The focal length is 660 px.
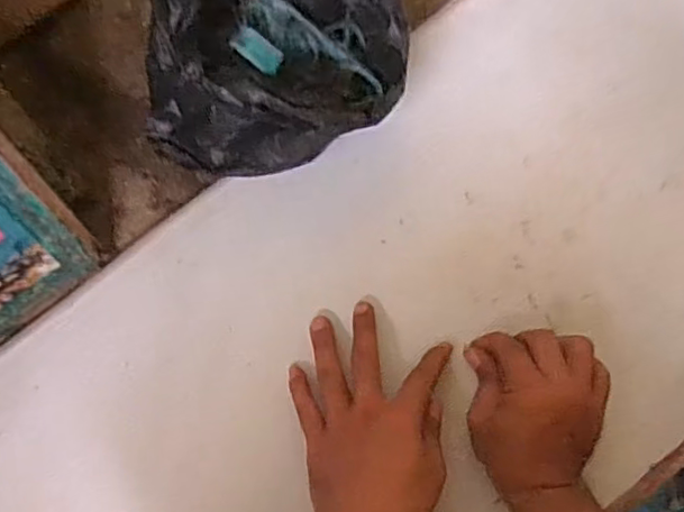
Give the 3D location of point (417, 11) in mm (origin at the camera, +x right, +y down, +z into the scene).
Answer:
(70, -221, 648)

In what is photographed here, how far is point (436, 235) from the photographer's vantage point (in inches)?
21.45

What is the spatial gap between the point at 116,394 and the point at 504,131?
374mm

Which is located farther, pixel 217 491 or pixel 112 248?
pixel 112 248

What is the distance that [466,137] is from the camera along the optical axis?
0.561 m

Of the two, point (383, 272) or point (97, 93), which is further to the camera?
point (97, 93)

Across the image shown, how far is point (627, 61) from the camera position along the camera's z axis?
23.30 inches

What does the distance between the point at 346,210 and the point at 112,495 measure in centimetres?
28.2

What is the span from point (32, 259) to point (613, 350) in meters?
0.463

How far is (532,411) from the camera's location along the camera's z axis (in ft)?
1.529

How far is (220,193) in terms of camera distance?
21.64 inches

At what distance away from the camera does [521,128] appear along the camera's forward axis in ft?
1.867

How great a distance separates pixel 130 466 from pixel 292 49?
348 mm

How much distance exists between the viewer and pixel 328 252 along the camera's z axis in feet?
1.750

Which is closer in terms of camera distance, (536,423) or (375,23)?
(536,423)

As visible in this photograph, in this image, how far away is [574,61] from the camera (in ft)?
1.932

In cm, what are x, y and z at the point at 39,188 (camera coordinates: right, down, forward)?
(-20.2, -4.4, 45.7)

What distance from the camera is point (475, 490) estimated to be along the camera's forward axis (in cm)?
49.8

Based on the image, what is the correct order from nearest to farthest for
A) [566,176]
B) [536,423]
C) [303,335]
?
[536,423], [303,335], [566,176]

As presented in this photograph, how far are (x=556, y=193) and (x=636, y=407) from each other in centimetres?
18.5

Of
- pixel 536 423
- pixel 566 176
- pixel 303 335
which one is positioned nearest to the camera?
pixel 536 423

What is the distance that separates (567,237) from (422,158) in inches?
5.37

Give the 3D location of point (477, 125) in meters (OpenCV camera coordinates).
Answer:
(0.112, -0.105, 0.563)
